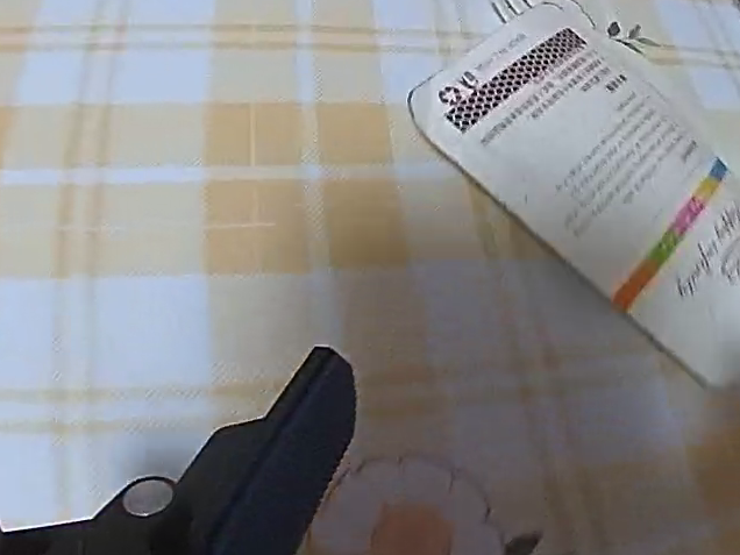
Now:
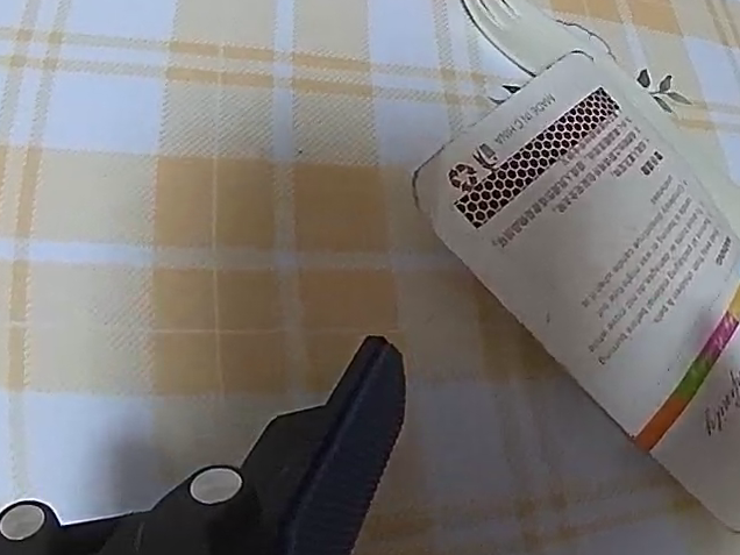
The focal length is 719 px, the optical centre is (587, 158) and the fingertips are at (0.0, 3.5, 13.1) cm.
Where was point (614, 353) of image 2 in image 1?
[588, 227]
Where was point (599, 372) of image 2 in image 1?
[575, 243]
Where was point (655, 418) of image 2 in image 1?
[629, 281]
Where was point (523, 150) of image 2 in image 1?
[500, 74]
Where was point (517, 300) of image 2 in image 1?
[499, 186]
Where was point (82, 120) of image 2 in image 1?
[145, 82]
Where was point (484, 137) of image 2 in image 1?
[467, 66]
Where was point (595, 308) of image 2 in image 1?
[567, 191]
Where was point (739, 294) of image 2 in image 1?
[705, 184]
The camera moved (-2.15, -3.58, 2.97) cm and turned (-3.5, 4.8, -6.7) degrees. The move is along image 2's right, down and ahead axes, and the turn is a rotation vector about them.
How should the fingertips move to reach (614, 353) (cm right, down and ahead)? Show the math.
Match in image 1: (588, 227)
Lens distortion: small
With the camera's turn undone = (588, 227) rotated by (3.5, -4.8, 6.7) degrees = (522, 179)
Disparity in y = 179 - 353 = -174 px
Pixels from centre = 179 - 158 = 21 px
Depth = (focal length * move down - pixels from centre * move ahead) / disparity = (719 * (-3.58) - 21 * 2.97) / (-174) = (-2574.02 - 62.37) / (-174) = -2636.39 / (-174) = 15.2 cm
Right of the camera = (x - centre x) * depth / focal length = (614 - 587) * 15.2 / 719 = 0.6 cm
Down from the camera = (y - centre y) * depth / focal length = (353 - 158) * 15.2 / 719 = 4.1 cm
From the fingertips = (right, down, depth) - fingertips = (0.6, 4.1, 15.2) - (0.0, 3.5, 13.1) = (0.6, 0.6, 2.1) cm
Between the fingers? no
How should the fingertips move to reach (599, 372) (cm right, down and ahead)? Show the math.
Match in image 1: (575, 243)
Lens distortion: small
With the camera's turn undone = (575, 243) rotated by (3.5, -4.8, 6.7) degrees = (508, 194)
Disparity in y = 194 - 372 = -178 px
Pixels from centre = 194 - 158 = 36 px
Depth = (focal length * move down - pixels from centre * move ahead) / disparity = (719 * (-3.58) - 36 * 2.97) / (-178) = (-2574.02 - 106.92) / (-178) = -2680.94 / (-178) = 15.1 cm
Right of the camera = (x - centre x) * depth / focal length = (599 - 587) * 15.1 / 719 = 0.3 cm
Down from the camera = (y - centre y) * depth / focal length = (372 - 158) * 15.1 / 719 = 4.5 cm
From the fingertips = (right, down, depth) - fingertips = (0.3, 4.5, 15.1) - (0.0, 3.5, 13.1) = (0.3, 1.0, 2.0) cm
Between the fingers? no
